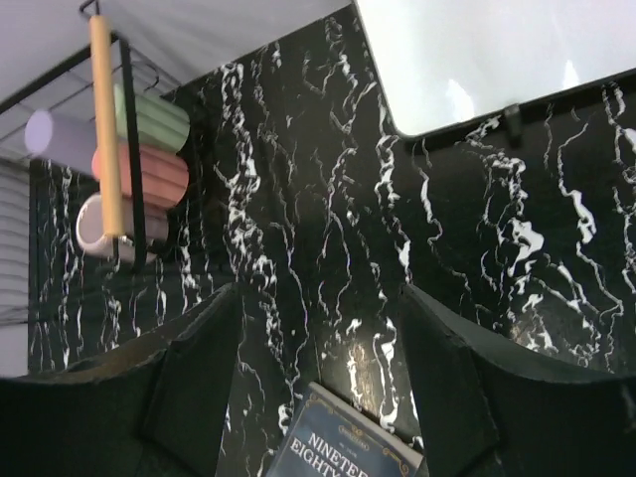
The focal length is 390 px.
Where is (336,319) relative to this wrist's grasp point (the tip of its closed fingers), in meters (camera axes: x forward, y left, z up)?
(0.318, -0.019, -0.073)

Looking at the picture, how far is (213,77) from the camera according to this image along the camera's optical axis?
60.3 cm

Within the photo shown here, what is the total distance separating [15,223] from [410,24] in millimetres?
800

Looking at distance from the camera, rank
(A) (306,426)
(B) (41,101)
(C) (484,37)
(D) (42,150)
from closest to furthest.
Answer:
(C) (484,37)
(A) (306,426)
(D) (42,150)
(B) (41,101)

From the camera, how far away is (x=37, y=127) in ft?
1.686

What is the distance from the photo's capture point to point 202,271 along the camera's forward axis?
22.13 inches

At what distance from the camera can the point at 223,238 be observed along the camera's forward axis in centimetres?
55.3

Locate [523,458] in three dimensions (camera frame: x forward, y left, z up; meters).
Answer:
(0.061, -0.032, -0.034)

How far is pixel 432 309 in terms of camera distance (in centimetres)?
11.3

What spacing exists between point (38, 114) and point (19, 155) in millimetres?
326

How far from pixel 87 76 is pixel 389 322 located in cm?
55.0

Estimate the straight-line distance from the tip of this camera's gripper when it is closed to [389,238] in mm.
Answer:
315

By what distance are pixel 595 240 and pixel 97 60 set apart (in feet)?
1.753

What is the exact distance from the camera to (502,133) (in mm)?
415

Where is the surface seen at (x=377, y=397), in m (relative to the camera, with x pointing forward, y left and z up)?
(0.435, -0.062, -0.174)

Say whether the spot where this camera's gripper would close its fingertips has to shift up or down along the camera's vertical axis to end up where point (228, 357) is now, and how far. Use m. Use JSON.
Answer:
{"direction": "down", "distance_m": 0.019}

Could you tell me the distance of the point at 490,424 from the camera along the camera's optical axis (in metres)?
0.067

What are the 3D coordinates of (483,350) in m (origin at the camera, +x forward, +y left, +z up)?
(0.082, -0.034, -0.023)

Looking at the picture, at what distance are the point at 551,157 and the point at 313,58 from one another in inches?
12.82

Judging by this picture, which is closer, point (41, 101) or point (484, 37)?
point (484, 37)

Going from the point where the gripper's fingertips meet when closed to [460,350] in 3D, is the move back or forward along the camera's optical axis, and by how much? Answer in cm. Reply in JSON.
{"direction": "back", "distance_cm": 6.6}

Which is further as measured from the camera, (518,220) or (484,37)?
(518,220)

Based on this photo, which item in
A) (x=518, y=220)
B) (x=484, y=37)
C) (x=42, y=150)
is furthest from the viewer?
(x=42, y=150)

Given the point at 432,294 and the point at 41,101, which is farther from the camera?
the point at 41,101

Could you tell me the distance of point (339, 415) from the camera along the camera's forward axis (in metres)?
0.431

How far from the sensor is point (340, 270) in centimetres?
47.3

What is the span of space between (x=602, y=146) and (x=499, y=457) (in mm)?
413
